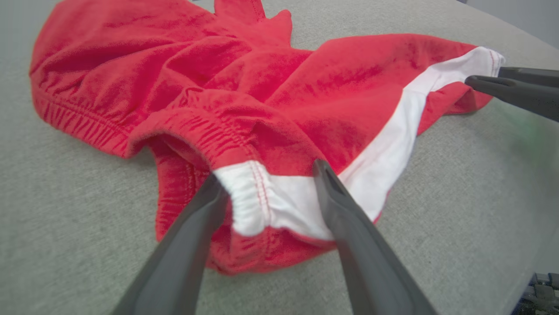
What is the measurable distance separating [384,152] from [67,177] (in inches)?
7.29

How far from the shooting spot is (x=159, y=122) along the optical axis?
0.101 m

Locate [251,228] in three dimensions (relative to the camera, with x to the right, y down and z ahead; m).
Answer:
(-0.011, 0.031, 0.086)

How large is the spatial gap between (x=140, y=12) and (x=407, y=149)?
19.7 cm

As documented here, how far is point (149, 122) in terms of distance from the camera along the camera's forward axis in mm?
106

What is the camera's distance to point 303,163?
0.104m

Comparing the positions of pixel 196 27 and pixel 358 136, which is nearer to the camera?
pixel 358 136

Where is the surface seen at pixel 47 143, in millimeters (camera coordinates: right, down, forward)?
(-153, -6, 134)

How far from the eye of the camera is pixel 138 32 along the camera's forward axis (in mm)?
139

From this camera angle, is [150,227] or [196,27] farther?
[196,27]

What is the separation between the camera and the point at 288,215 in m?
0.092

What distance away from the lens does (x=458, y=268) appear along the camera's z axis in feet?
0.410

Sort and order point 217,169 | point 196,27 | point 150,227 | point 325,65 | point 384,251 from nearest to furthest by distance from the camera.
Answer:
1. point 384,251
2. point 217,169
3. point 150,227
4. point 325,65
5. point 196,27

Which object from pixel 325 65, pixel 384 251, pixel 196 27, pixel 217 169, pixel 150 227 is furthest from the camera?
pixel 196 27

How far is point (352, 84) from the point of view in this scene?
0.470ft

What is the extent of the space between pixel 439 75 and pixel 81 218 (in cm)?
27.7

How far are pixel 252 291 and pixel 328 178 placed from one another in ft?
0.226

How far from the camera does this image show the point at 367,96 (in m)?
0.138

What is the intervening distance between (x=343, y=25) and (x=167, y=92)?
0.235 metres

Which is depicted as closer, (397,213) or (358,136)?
(358,136)

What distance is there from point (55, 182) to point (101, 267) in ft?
0.205

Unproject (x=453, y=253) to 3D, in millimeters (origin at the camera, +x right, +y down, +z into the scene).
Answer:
(109, 64, 129)

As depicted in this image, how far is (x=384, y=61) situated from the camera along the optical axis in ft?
0.513
